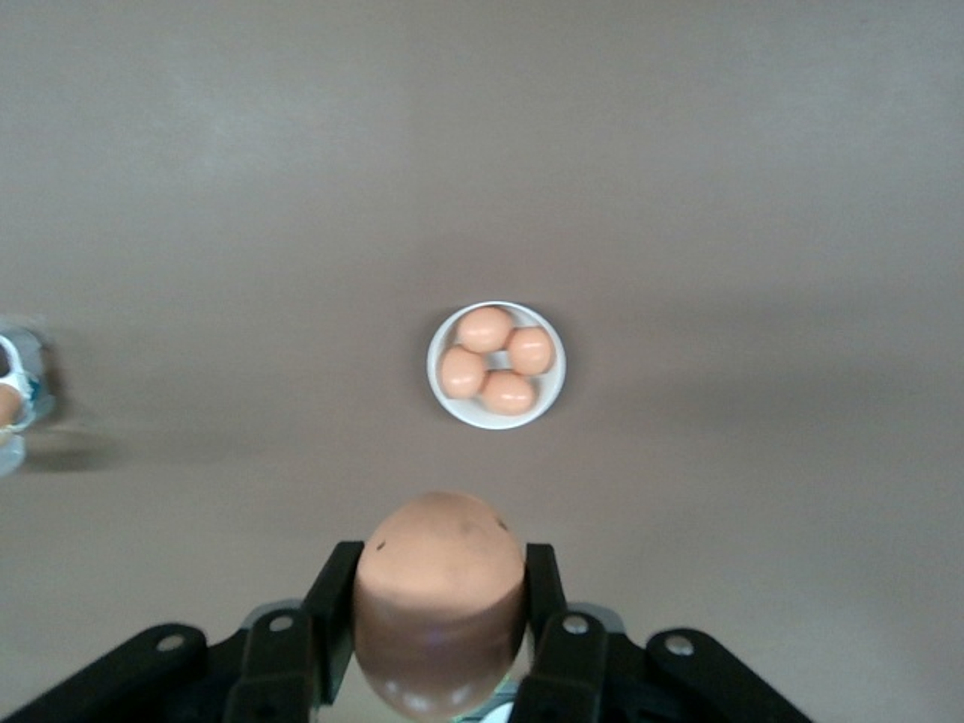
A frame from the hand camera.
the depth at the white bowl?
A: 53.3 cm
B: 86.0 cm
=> A
